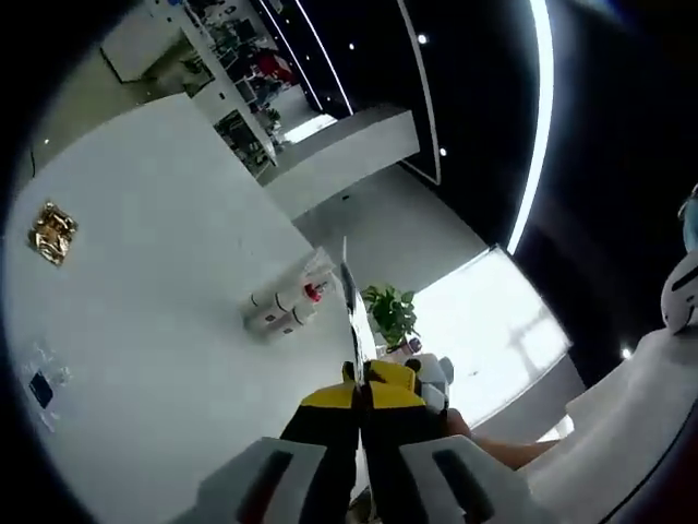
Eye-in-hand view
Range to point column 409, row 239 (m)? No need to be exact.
3.3 m.
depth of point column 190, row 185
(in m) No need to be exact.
0.3 m.
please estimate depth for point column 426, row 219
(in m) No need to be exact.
3.4 m.
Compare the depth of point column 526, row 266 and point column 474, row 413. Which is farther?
Point column 526, row 266.
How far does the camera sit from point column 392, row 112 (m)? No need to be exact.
2.3 m.
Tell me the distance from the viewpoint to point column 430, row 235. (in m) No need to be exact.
3.2 m.
